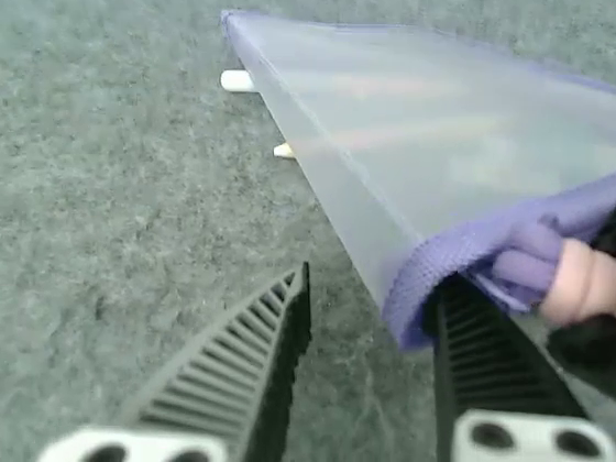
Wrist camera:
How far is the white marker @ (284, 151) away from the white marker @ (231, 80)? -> approx. 56 millimeters
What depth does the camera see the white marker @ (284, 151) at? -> approx. 252 millimeters
